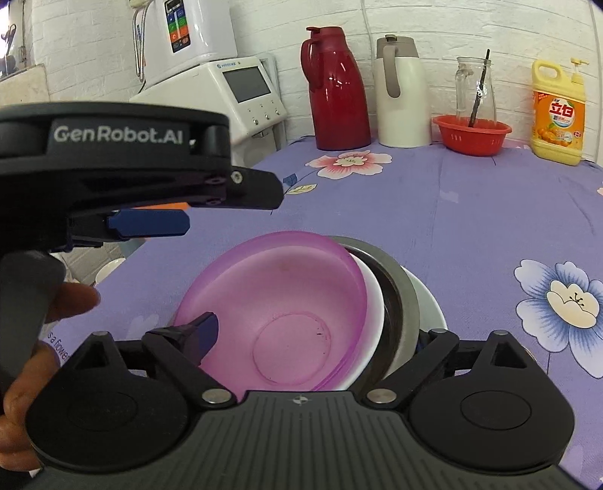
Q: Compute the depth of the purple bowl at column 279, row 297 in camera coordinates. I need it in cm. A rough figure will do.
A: Estimated at 15 cm.
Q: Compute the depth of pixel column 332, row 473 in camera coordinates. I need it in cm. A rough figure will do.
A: Estimated at 4 cm.
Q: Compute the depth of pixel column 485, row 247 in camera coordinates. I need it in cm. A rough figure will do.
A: Estimated at 25 cm.
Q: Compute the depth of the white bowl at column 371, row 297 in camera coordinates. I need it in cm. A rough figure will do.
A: Estimated at 11 cm.
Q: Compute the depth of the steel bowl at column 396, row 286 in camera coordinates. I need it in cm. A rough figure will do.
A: Estimated at 12 cm.
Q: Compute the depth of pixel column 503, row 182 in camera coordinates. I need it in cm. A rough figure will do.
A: Estimated at 37 cm.
